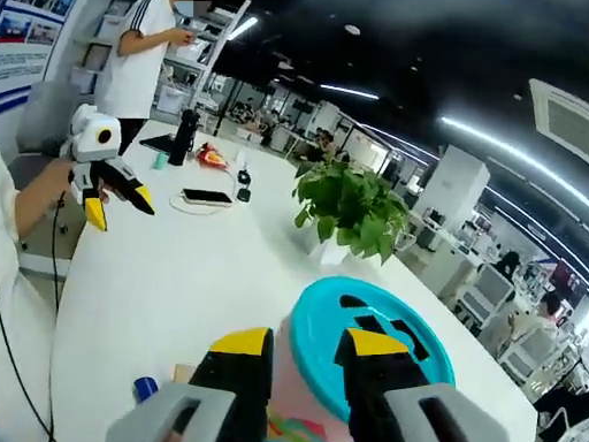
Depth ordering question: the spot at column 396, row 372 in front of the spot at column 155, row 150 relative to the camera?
yes

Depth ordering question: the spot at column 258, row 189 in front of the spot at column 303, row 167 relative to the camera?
no

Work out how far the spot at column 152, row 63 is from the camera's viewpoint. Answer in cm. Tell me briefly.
Roughly 83.4 cm from the viewpoint.

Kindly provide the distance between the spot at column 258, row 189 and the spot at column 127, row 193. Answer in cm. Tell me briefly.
Roughly 77.1 cm.

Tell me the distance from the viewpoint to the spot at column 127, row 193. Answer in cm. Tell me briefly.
Looks like 28.8 cm.

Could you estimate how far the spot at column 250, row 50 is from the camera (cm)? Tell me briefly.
Roughly 189.1 cm.

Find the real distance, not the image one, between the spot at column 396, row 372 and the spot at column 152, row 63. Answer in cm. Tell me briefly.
Best guess: 133.4 cm.

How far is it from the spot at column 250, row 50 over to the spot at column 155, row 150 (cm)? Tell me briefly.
About 167.3 cm, straight-line.

